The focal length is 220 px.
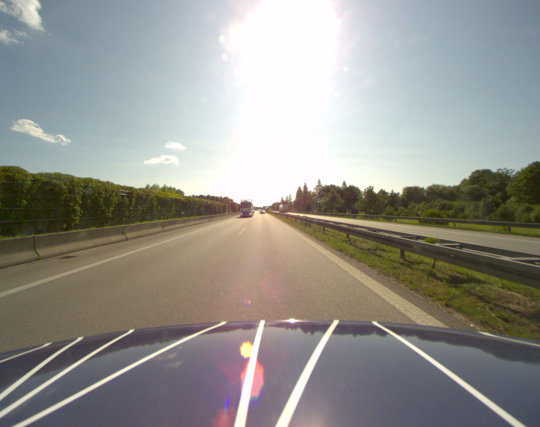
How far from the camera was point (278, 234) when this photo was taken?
1391 centimetres

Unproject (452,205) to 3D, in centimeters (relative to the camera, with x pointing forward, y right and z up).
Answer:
(6922, 5609, 250)

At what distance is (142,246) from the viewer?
35.2 ft

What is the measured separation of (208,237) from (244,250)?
519 cm

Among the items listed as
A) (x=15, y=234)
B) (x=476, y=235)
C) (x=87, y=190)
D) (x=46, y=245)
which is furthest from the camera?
(x=476, y=235)

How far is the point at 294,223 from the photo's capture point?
74.2 ft

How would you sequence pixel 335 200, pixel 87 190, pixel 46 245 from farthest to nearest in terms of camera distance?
pixel 335 200, pixel 87 190, pixel 46 245

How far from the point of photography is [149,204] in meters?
18.4

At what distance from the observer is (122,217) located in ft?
48.7

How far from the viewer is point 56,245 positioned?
824 cm

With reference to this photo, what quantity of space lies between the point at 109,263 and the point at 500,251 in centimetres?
1456

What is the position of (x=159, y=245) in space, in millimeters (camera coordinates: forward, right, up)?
(10890, -5655, -1611)

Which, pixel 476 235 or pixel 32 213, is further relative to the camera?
pixel 476 235

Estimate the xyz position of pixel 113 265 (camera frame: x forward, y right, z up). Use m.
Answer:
(6.89, -5.08, -1.69)

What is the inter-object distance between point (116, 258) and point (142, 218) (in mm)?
10633

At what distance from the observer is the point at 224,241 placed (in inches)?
468

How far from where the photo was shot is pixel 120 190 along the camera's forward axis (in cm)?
1453

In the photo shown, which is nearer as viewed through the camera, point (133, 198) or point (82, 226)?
point (82, 226)

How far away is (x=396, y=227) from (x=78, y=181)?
2295 centimetres

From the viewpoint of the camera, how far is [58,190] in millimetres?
9897

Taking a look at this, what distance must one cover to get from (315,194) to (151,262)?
7087 centimetres

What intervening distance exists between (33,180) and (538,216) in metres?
64.7
